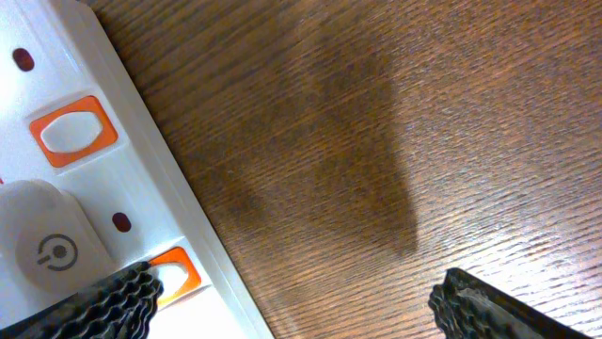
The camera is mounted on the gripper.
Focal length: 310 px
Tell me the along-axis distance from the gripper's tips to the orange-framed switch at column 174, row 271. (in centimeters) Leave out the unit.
0.5
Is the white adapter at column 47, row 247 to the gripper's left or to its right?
left
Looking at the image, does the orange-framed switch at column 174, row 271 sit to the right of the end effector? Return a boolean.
False
